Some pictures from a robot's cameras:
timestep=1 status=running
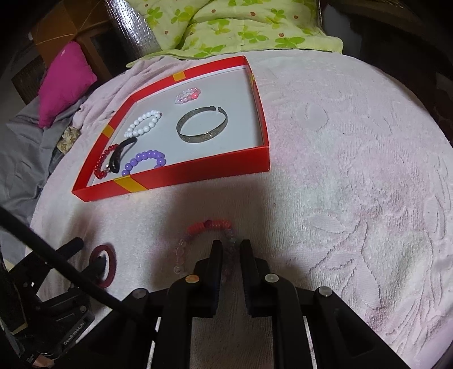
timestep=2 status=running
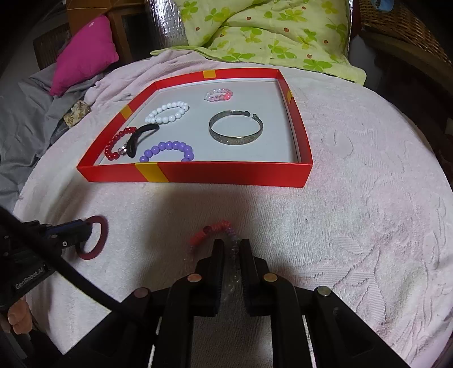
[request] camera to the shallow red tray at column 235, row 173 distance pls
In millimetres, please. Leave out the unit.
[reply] 140
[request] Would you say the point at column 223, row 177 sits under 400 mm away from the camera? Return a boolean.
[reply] True
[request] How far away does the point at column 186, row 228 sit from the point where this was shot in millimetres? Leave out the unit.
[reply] 134
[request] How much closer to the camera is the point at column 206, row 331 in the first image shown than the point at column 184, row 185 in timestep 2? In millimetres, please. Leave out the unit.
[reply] 61
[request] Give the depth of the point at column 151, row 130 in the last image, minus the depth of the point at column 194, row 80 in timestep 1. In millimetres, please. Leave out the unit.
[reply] -64
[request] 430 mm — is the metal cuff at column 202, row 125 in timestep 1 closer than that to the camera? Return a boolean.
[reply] True
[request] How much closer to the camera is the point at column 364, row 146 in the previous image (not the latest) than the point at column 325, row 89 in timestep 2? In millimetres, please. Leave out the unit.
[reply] 143
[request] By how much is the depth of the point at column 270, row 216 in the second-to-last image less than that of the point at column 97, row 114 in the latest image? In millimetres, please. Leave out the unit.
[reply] 225
